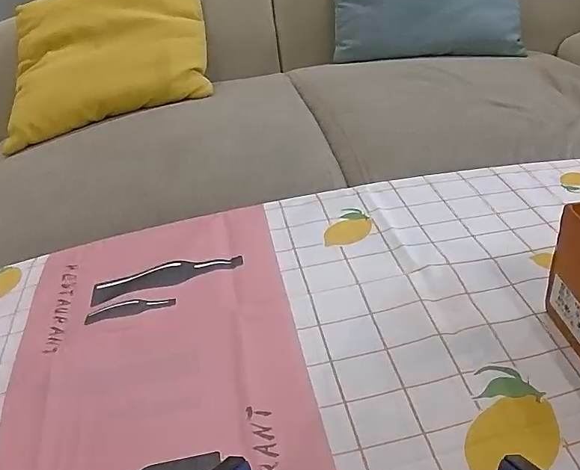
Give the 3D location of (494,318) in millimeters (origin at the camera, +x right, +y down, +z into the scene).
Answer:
(186, 74, 481)

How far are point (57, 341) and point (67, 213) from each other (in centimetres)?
29.6

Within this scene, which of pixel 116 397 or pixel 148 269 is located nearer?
pixel 116 397

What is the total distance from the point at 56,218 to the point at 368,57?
30.72 inches

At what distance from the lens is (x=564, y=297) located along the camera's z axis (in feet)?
1.442

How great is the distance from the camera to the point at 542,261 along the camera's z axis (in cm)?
54.6

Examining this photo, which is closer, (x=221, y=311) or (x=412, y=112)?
(x=221, y=311)

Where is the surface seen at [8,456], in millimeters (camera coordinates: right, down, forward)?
(-251, 177, 413)

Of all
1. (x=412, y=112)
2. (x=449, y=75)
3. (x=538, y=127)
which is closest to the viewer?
(x=538, y=127)

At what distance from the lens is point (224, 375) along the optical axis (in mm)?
466

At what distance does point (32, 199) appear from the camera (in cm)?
84.5

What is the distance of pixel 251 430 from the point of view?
1.346 feet

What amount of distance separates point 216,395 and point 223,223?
0.285 metres

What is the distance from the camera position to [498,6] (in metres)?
1.189

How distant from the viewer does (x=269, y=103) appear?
3.431 ft

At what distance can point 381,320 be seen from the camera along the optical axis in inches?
19.63

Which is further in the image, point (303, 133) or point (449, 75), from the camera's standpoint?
point (449, 75)

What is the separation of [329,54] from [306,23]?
98 mm

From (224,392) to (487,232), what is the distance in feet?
1.132

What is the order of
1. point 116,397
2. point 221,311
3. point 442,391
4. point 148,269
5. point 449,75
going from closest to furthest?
1. point 442,391
2. point 116,397
3. point 221,311
4. point 148,269
5. point 449,75

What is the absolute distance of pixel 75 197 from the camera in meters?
0.815

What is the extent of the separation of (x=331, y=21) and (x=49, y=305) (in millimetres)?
985

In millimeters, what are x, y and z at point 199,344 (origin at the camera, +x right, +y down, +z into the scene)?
(-85, 99, 504)
